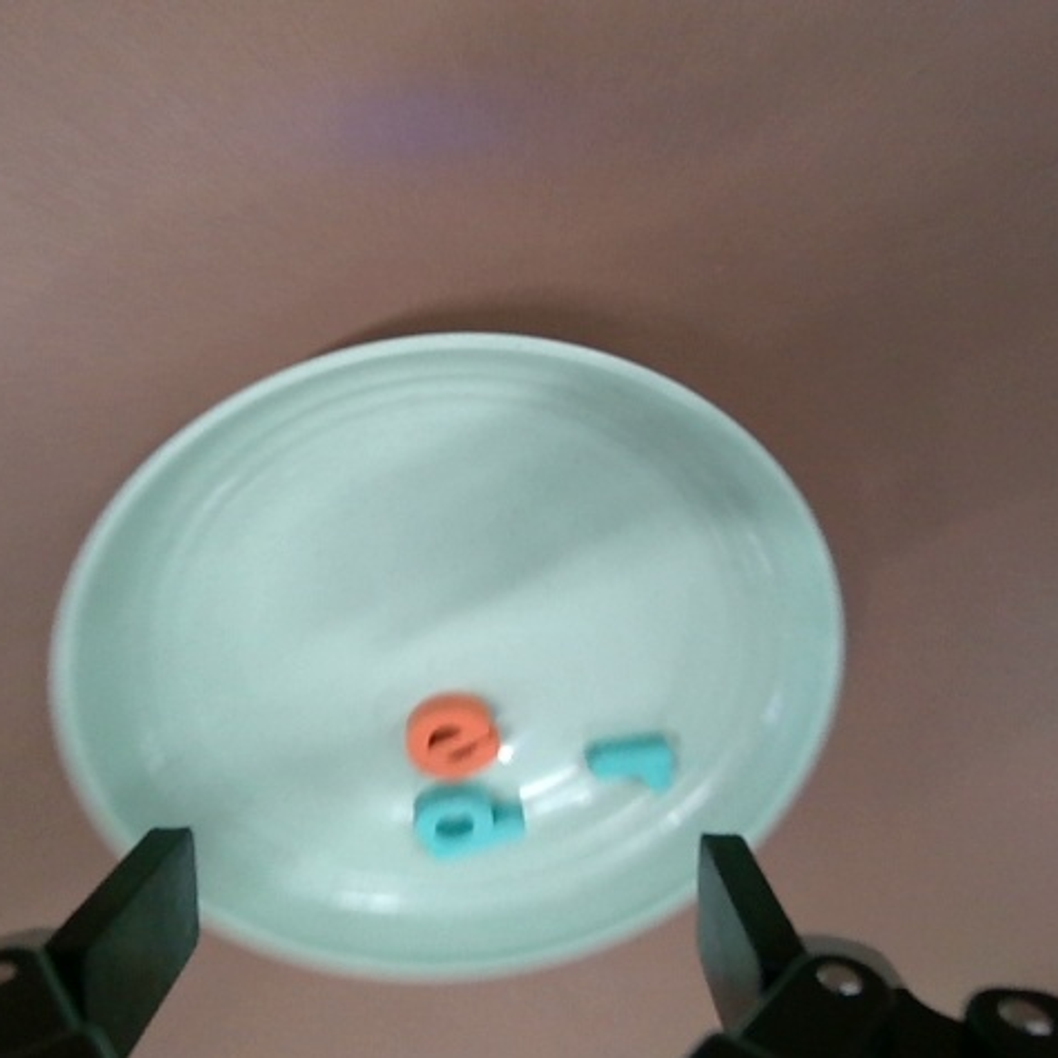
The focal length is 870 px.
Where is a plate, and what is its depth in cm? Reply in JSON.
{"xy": [242, 559], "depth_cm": 22.1}
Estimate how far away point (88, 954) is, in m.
0.113
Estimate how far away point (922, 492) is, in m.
0.237
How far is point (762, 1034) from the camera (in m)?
0.093
